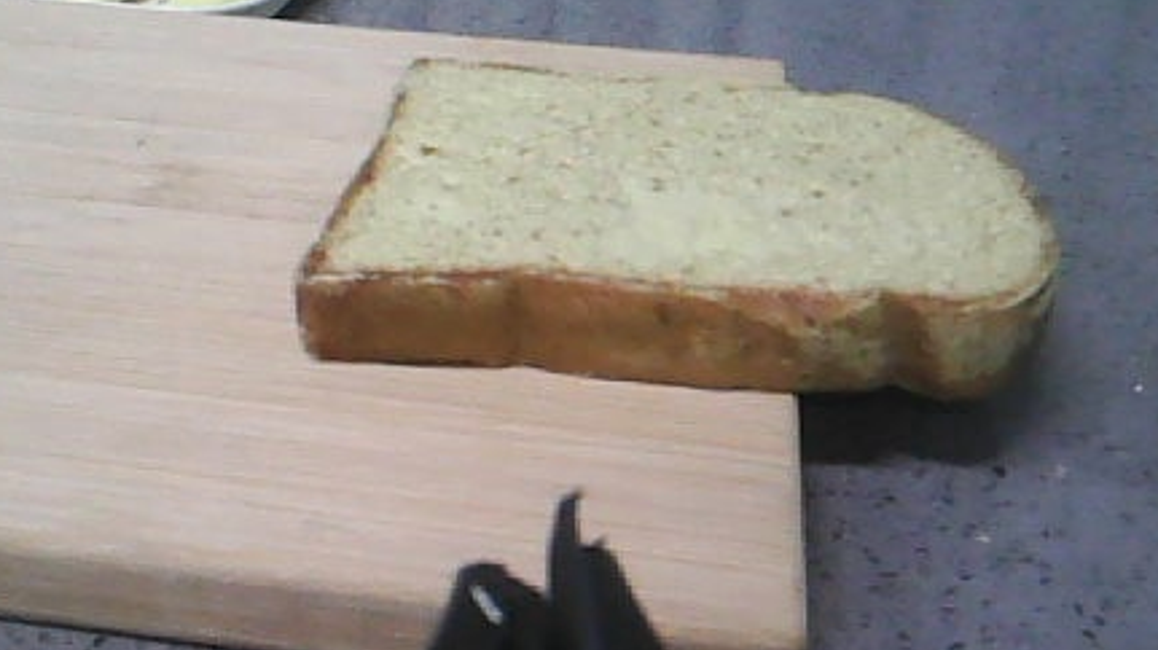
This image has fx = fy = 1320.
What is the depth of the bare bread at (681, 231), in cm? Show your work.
Actual span ≈ 13.9 cm
Edge pixels: (339, 209), (1057, 256)
Apparent span = √((1057 - 339)² + (256 - 209)²) = 720 px
Distance from the camera = focal length × actual span / apparent span = 1320 × 13.9 / 720 = 25.5 cm
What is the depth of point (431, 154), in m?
0.286
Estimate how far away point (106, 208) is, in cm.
29.5
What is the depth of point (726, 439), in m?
0.230
